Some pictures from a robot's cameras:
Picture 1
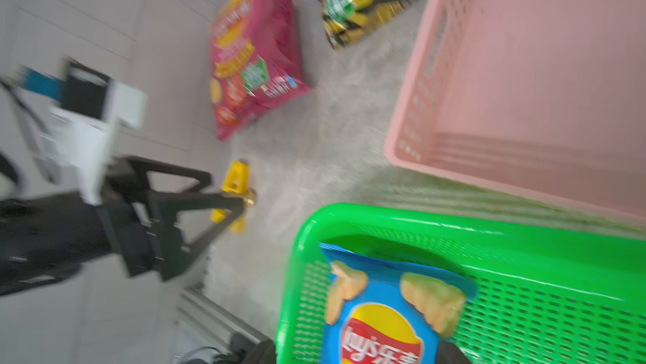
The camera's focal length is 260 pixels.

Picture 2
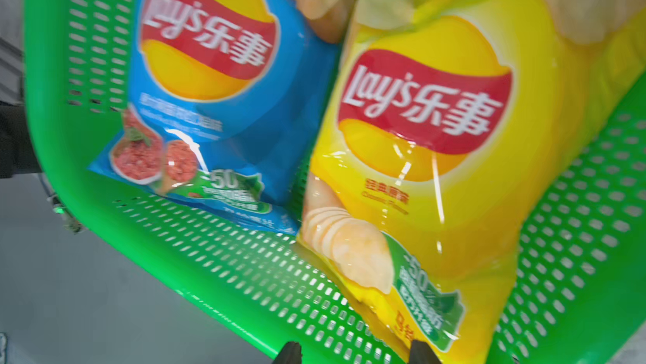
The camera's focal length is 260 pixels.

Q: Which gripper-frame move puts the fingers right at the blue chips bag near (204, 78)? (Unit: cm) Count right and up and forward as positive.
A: [-8.9, 8.0, 10.1]
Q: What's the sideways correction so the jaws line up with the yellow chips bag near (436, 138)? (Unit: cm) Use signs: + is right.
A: 3.6
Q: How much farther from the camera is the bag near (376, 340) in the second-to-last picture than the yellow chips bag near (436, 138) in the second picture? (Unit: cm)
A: 12.6
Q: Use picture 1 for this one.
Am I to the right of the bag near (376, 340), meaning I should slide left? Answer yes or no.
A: no
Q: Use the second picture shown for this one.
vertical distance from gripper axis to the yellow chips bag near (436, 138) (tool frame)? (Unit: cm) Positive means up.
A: 5.8
